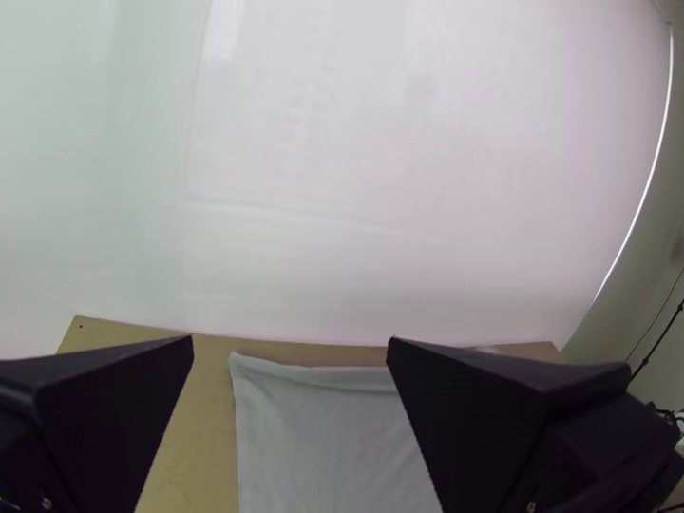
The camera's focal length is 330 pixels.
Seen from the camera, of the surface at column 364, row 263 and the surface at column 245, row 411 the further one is the surface at column 364, row 263.
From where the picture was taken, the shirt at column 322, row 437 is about four hundred thirty-four millimetres away.
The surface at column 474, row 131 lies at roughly four hundred eighty-four millimetres from the camera.
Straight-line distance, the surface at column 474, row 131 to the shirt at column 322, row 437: five hundred thirty-three millimetres.
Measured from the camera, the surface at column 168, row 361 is eighty millimetres away.
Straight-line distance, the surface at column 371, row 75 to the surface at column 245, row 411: five hundred thirteen millimetres.
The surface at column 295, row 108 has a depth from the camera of four hundred one millimetres.
